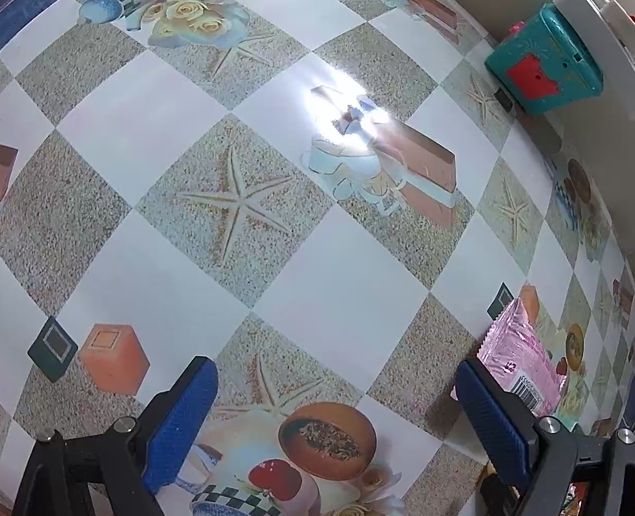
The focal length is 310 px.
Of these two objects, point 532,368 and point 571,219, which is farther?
point 571,219

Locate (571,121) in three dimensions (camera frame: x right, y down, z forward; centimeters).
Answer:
(27.3, -15.5, 23.0)

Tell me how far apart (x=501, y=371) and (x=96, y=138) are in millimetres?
225

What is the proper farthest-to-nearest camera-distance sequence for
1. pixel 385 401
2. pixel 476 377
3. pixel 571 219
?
pixel 571 219
pixel 385 401
pixel 476 377

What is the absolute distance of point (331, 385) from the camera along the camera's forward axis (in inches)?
5.20

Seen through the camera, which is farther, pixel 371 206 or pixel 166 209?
pixel 371 206

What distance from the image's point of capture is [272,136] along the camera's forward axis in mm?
136

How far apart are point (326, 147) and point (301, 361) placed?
0.099m

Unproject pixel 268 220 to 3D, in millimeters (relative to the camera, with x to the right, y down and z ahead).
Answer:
(-21, -16, 131)

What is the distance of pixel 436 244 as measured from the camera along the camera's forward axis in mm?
158

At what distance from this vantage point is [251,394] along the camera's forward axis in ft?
0.394

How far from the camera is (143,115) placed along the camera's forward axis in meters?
0.116

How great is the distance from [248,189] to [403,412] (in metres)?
0.132

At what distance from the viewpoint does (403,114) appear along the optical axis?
0.162 m

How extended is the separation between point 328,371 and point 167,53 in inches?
6.97

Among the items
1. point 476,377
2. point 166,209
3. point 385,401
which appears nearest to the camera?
point 476,377

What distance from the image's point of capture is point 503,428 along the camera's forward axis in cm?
6.7

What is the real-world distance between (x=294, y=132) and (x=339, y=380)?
0.117 m

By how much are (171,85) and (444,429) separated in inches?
9.17

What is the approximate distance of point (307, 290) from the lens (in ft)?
0.437

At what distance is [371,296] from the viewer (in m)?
0.143

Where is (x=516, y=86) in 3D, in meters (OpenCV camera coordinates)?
(0.169, -0.153, 0.200)
